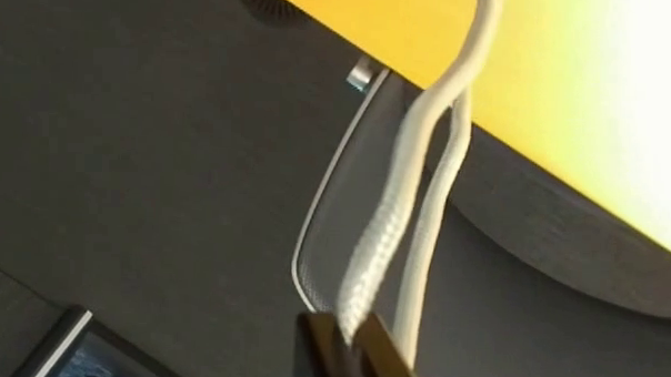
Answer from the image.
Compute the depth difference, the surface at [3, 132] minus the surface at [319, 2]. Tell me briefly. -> 1.38 m behind.
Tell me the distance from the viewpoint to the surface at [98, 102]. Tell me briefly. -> Maybe 2.04 m.
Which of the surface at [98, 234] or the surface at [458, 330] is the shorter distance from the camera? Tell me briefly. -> The surface at [458, 330], it seems.
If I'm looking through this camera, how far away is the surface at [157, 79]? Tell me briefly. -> I'd say 1.98 m.
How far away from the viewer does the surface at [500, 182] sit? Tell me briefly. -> It's roughly 0.92 m from the lens.
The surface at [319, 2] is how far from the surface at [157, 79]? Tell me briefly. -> About 1.27 m, straight-line.
